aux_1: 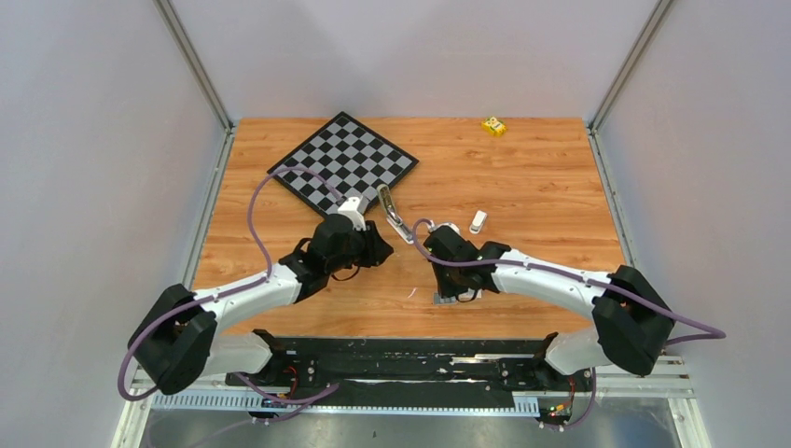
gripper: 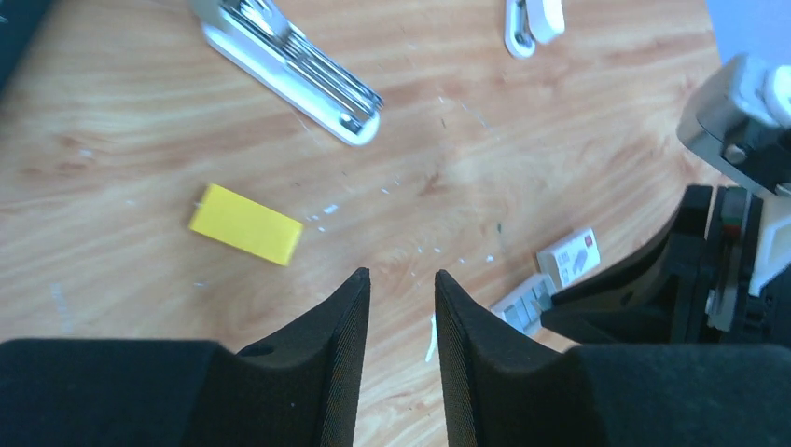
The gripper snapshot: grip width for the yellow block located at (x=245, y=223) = 1.0 inches
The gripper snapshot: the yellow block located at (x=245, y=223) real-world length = 2.0 inches
